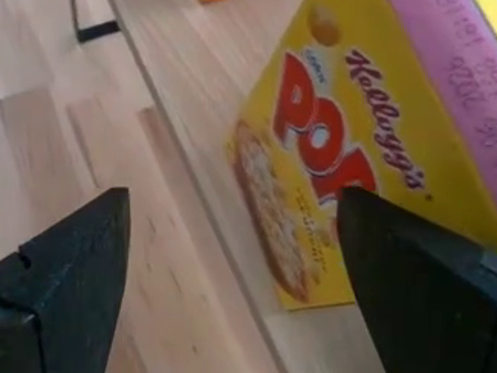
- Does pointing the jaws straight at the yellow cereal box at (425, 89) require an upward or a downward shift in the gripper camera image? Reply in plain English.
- To face the yellow cereal box at (425, 89) head-on, the arm should shift in its camera frame up.
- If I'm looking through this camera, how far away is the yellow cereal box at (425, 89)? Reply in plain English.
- The distance from the camera to the yellow cereal box at (425, 89) comes out to 8.8cm.
